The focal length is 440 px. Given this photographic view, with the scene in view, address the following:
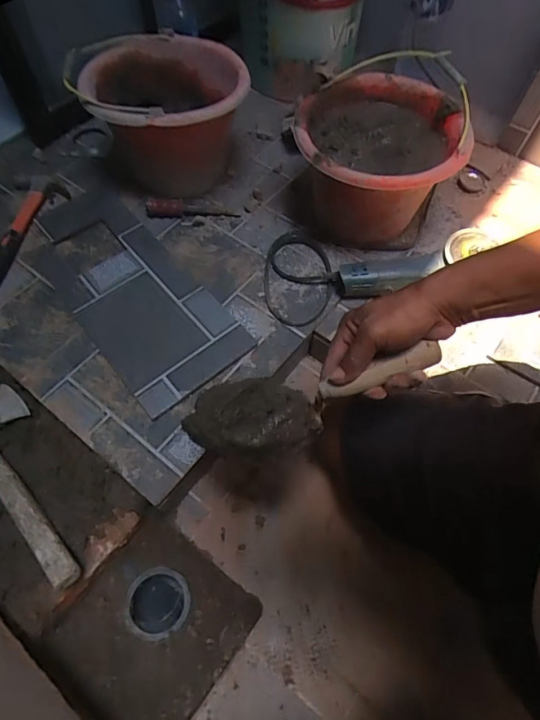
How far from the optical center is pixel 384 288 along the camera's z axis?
75.6 cm

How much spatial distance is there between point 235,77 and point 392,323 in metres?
0.708

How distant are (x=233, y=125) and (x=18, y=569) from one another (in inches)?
35.90

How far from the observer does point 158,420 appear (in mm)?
666

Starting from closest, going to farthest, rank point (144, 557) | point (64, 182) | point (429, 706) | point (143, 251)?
point (429, 706) < point (144, 557) < point (143, 251) < point (64, 182)

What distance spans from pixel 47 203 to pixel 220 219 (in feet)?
1.171

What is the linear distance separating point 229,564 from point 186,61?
36.11 inches

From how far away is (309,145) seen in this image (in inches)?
27.63

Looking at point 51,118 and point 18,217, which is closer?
point 18,217

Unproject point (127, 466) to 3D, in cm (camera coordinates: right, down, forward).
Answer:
(-20.9, 15.6, 63.7)

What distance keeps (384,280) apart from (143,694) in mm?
710

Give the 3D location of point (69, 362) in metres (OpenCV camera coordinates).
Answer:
(-0.329, 0.004, 0.717)

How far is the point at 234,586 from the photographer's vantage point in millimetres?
652

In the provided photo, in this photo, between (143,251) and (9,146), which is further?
(9,146)

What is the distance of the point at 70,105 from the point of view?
3.089 feet

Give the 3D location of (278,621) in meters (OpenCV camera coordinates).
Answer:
(0.012, 0.369, 0.616)

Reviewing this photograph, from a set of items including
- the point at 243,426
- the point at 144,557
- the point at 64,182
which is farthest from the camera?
the point at 64,182

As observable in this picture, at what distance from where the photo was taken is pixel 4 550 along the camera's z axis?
59.4 centimetres

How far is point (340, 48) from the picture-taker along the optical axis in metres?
1.061

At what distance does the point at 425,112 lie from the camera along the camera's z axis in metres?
0.802

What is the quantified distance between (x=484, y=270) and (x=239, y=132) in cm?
77.4

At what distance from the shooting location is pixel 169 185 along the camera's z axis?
899 mm

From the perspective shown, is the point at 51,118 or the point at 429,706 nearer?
the point at 429,706
